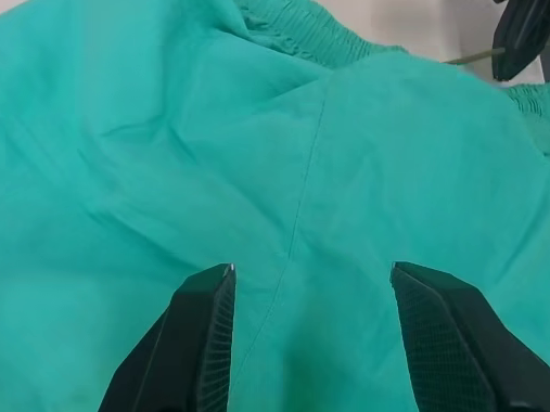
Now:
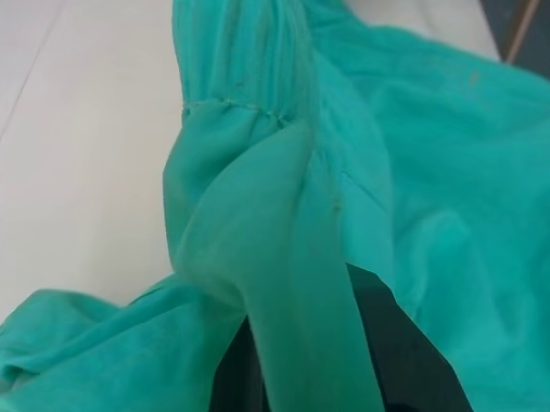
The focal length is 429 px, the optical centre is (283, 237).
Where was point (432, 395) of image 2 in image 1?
on the gripper
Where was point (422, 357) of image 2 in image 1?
on the gripper
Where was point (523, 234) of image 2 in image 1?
out of view
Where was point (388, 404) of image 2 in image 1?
on the gripper
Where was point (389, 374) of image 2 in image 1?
on the gripper
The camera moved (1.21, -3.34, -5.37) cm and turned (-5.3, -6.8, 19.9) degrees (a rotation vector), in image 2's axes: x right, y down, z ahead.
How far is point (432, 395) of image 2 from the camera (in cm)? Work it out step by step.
Same point in image 1: it moves with the camera, so can't triangulate
Depth by eye: about 6.0 cm
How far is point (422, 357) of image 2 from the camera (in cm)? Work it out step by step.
Same point in image 1: it moves with the camera, so can't triangulate
Depth by eye: about 6.5 cm
